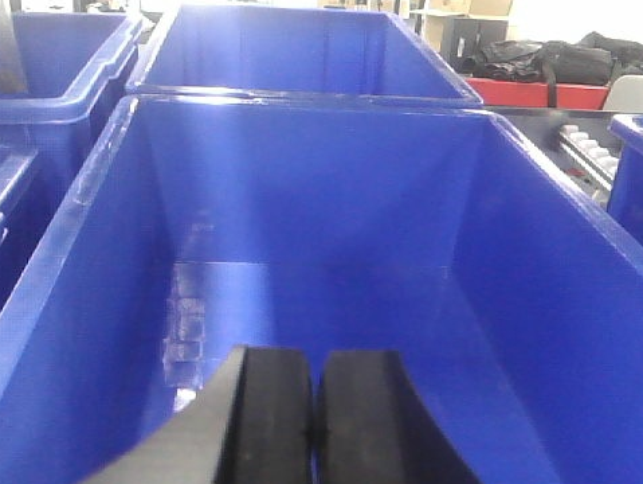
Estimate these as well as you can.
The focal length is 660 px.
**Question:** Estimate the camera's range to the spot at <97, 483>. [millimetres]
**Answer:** 73 mm

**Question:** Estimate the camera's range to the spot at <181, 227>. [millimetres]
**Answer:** 653 mm

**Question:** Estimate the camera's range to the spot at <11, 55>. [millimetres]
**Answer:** 736 mm

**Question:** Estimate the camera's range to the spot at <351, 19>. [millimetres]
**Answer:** 1032 mm

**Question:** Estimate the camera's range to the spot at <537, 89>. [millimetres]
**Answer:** 2578 mm

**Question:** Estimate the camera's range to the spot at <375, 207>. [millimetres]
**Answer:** 663 mm

